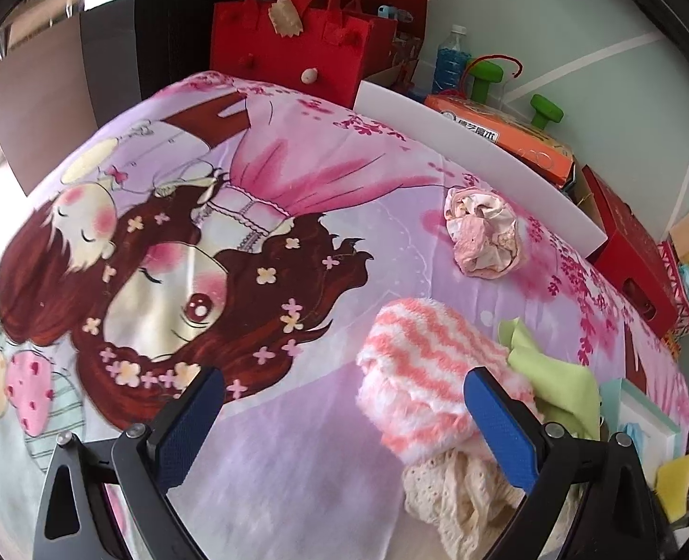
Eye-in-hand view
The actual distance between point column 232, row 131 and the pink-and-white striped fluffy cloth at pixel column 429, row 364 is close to 26 centimeters.
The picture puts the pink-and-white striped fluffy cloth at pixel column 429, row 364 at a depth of 13 centimeters.
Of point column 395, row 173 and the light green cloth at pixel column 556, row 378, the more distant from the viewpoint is point column 395, row 173.
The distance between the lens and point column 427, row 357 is 14 centimeters.
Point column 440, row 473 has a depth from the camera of 12 centimeters.
